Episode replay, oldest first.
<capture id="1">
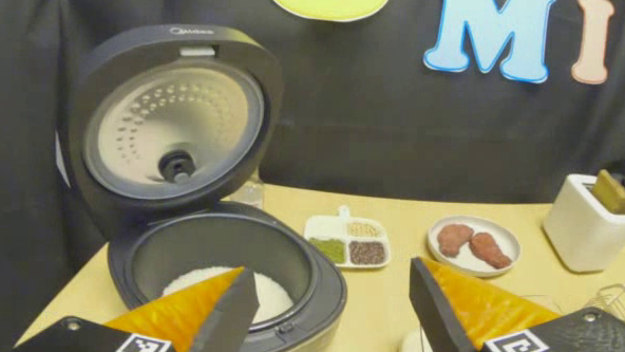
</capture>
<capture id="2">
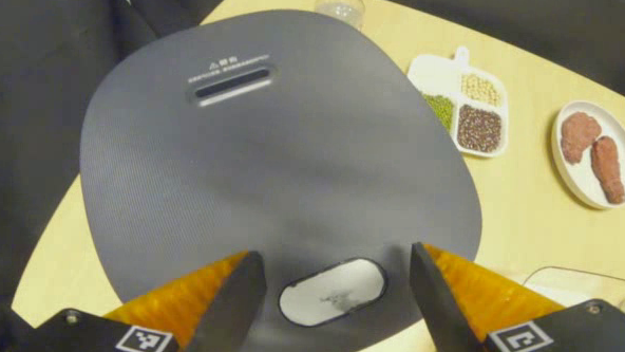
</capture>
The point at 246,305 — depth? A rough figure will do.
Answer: 142 millimeters
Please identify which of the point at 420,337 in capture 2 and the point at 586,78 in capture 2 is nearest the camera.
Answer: The point at 420,337 in capture 2
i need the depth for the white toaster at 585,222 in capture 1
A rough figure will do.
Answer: 524 millimeters
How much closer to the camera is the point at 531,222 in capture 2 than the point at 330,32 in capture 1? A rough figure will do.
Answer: 312 millimeters
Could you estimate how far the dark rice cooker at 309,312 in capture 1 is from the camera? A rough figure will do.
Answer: 317 millimeters
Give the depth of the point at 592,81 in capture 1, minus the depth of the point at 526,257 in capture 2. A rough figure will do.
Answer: 359 millimeters
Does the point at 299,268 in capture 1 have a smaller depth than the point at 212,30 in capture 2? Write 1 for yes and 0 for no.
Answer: 0
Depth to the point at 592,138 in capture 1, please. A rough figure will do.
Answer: 840 millimeters
